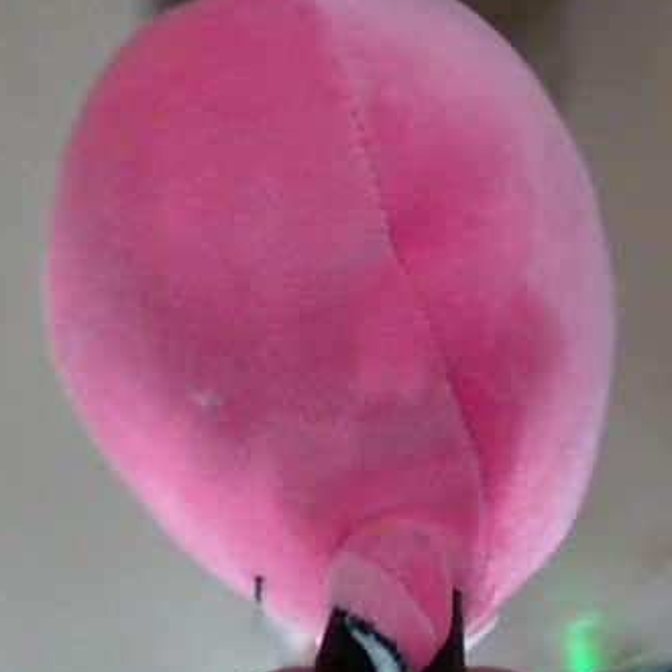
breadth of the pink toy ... 143 millimeters.
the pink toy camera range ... 150 millimeters.
